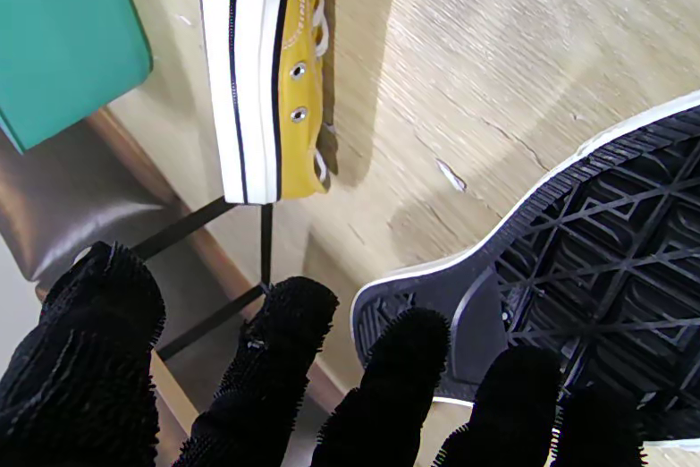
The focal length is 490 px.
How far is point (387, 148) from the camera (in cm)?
25.7
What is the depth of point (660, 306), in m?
0.116
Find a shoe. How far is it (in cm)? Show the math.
Position in the image: (674, 263)
Opposite edges: (601, 134), (657, 443)
Span in the image = √((657 − 601)² + (443 − 134)²) = 314 px
Actual span ≈ 7.9 cm
Distance = focal length × actual span ÷ span in the image = 490 × 7.9 ÷ 314 = 12.3 cm
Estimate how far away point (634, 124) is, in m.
0.123
